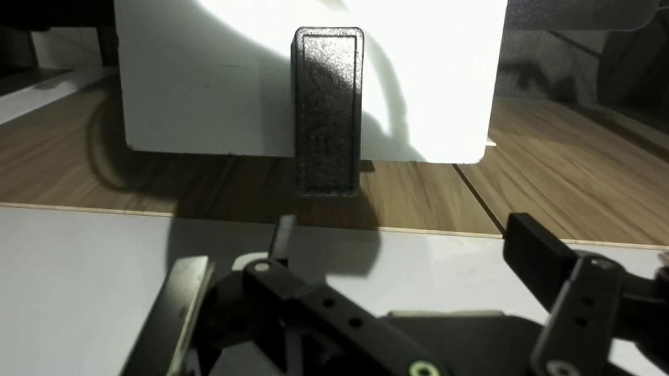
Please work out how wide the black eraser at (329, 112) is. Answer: I'd put it at 4.8 centimetres.
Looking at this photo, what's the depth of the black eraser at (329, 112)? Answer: Depth: 27.8 centimetres.
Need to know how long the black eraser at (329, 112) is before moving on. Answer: Around 12.0 centimetres long.
